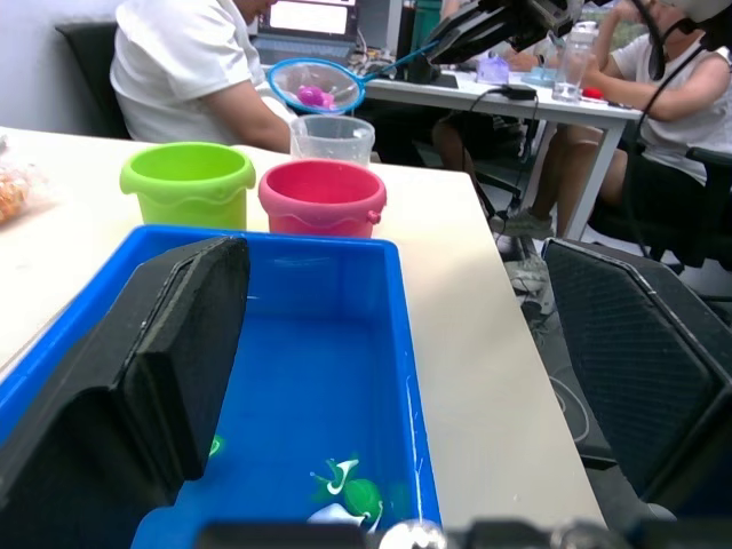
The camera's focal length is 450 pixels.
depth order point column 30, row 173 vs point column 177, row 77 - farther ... point column 177, row 77
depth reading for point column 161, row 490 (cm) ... 6.5
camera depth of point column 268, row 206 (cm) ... 35.6
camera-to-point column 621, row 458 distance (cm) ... 7.3
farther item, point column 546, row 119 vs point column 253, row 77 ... point column 546, row 119
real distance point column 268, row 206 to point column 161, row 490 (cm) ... 30.6
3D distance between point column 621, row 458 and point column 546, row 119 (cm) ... 119.4
